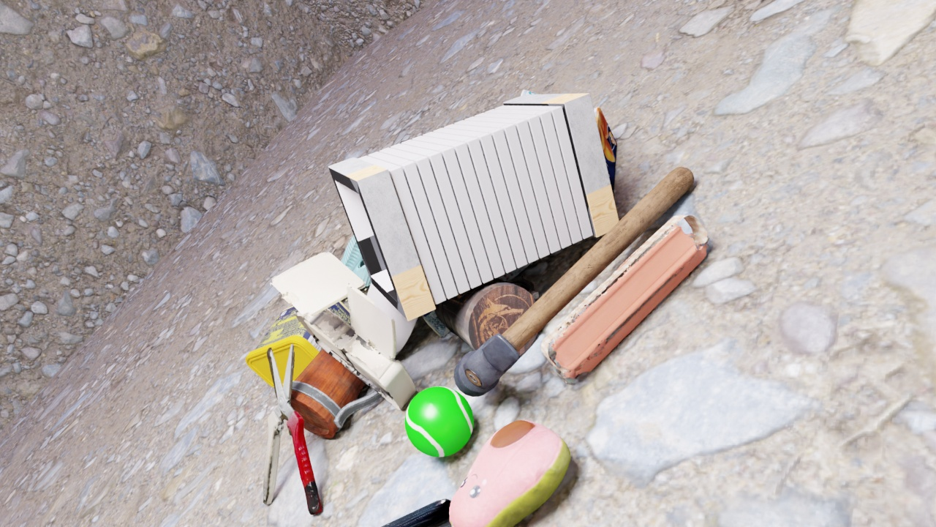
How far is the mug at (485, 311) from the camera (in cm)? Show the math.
Opposite edges: (451, 330), (524, 287)
Actual span ≈ 9.1 cm
Span in pixels = √((524 - 451)² + (330 - 287)²) = 85 px
Focal length ≈ 670 px
Distance = focal length · actual span / span in pixels = 670 · 9.1 / 85 = 71.7 cm
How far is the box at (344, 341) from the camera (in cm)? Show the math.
Opposite edges: (274, 276), (415, 390)
Actual span ≈ 19.4 cm
Span in pixels = √((415 - 274)² + (390 - 276)²) = 181 px
Distance = focal length · actual span / span in pixels = 670 · 19.4 / 181 = 71.8 cm
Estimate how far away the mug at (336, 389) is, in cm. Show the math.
Opposite edges: (319, 350), (379, 401)
Actual span ≈ 9.5 cm
Span in pixels = √((379 - 319)² + (401 - 350)²) = 79 px
Distance = focal length · actual span / span in pixels = 670 · 9.5 / 79 = 80.6 cm
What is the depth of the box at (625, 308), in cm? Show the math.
Opposite edges: (554, 367), (702, 226)
Actual span ≈ 18.5 cm
Span in pixels = √((702 - 554)² + (367 - 226)²) = 204 px
Distance = focal length · actual span / span in pixels = 670 · 18.5 / 204 = 60.8 cm
